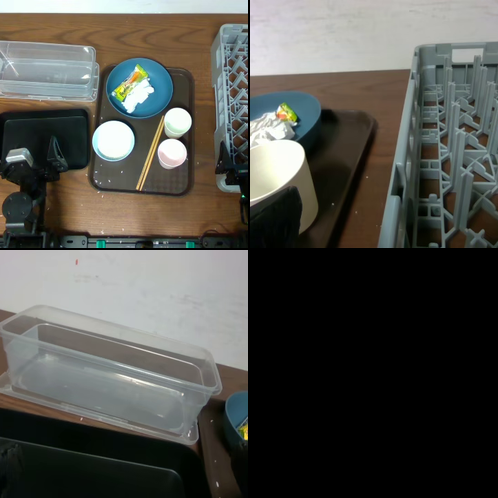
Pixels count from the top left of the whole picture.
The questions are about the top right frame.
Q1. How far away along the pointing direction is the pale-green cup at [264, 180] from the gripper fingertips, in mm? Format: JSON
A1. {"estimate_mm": 123}

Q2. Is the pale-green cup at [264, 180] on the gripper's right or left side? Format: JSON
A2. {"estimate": "left"}

